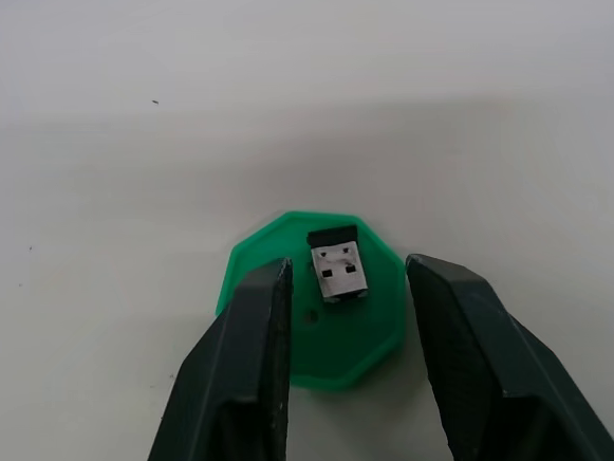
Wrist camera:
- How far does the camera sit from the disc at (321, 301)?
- 0.106 metres
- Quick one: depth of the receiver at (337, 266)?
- 0.105 metres
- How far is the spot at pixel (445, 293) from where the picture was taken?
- 0.074 metres
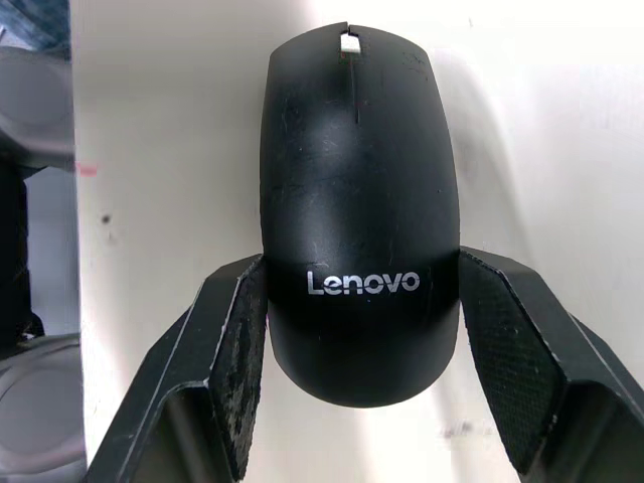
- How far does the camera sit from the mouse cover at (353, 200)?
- 0.091 metres
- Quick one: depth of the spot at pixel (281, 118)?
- 0.103 metres
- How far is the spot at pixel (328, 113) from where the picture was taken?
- 0.097 metres
